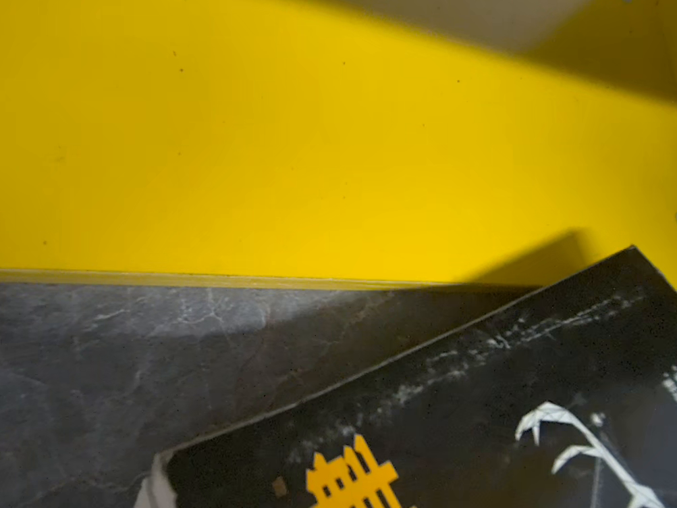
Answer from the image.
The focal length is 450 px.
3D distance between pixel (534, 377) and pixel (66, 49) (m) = 0.170
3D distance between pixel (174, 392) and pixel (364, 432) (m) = 0.057
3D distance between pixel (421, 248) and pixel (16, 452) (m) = 0.149
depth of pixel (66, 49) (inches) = 5.0
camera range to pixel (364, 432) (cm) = 11.8
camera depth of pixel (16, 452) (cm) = 10.1
